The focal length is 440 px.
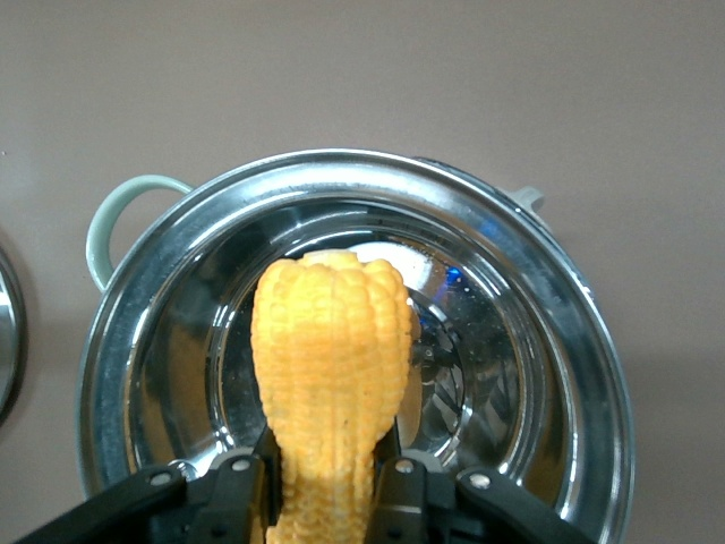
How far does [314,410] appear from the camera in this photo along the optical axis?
121 millimetres

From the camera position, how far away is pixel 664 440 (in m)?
0.278

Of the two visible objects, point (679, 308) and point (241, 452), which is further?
point (679, 308)

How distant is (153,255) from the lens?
19.0cm

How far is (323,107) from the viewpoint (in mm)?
326

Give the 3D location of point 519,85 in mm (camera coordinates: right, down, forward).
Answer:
(106, -129, 299)

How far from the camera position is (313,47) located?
0.328m

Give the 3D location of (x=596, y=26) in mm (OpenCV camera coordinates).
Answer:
(155, -165, 290)

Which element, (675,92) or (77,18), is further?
(77,18)

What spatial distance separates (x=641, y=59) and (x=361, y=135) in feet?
0.627

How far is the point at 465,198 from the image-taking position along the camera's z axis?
0.173 metres

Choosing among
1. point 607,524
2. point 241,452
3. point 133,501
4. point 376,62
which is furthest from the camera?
point 376,62

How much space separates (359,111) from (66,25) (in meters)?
0.273

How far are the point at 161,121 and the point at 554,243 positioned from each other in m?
0.321

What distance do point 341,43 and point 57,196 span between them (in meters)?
0.270

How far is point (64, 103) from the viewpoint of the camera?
0.370m

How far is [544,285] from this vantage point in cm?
16.8
